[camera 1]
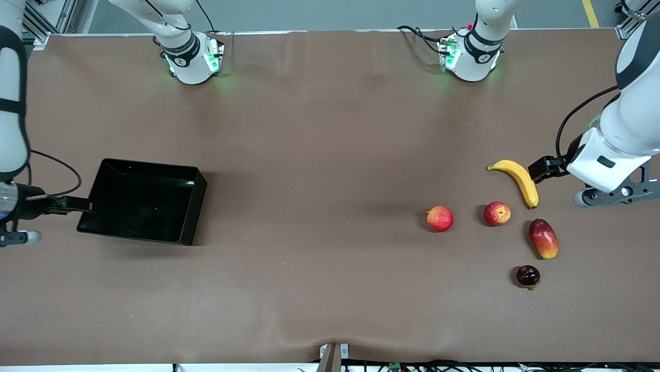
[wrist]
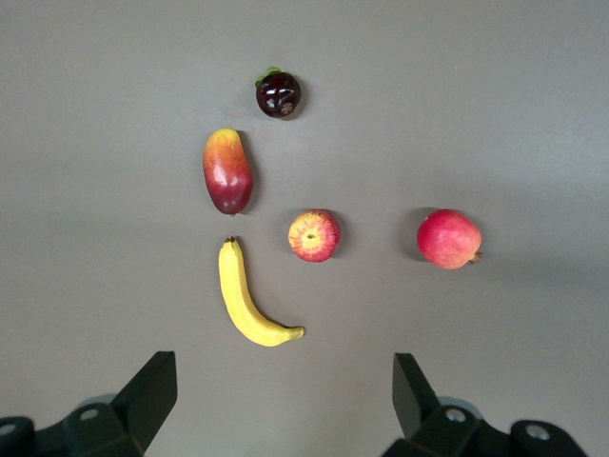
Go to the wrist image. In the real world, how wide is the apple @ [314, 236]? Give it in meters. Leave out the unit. 0.070
